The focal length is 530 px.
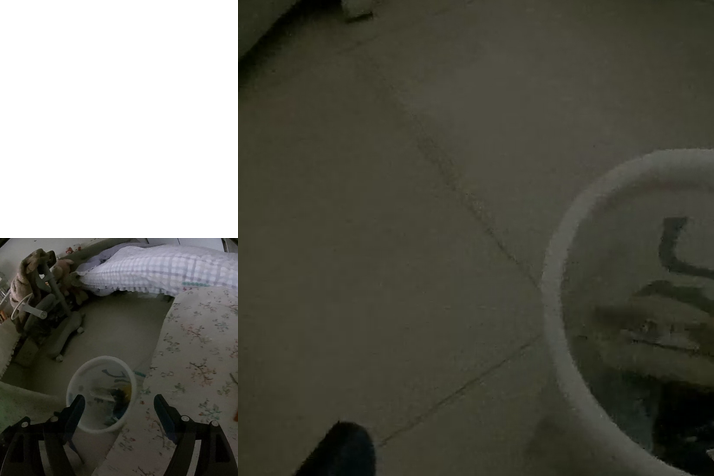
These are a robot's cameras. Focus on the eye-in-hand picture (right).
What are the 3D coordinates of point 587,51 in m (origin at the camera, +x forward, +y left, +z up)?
(0.786, -0.163, 0.293)

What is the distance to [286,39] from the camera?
2.823 ft

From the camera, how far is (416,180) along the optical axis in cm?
65.8

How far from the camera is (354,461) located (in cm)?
9.9

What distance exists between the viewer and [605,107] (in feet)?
2.34

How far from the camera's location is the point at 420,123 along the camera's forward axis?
713 millimetres

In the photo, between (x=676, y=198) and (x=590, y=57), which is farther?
(x=590, y=57)

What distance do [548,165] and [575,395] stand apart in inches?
19.37

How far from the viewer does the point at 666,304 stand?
36.1 centimetres

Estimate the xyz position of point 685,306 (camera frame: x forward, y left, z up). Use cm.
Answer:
(35.6, -14.8, -4.9)

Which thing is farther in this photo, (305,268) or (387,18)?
(387,18)

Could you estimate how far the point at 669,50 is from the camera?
78.5 centimetres

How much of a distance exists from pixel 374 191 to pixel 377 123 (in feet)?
0.40

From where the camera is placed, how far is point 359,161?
0.68 meters

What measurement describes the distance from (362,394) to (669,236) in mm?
349

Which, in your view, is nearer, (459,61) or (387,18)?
(459,61)

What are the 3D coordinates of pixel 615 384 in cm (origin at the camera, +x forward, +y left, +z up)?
(32.9, -8.9, -9.5)

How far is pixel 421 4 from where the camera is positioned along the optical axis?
888 mm

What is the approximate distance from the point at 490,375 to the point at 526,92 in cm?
40.9

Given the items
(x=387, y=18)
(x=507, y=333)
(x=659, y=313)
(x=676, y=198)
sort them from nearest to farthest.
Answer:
(x=676, y=198), (x=659, y=313), (x=507, y=333), (x=387, y=18)

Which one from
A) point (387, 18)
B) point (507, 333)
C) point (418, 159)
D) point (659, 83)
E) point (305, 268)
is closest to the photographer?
point (507, 333)

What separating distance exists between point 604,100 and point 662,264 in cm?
44.3

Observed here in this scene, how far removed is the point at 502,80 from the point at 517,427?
48.6cm
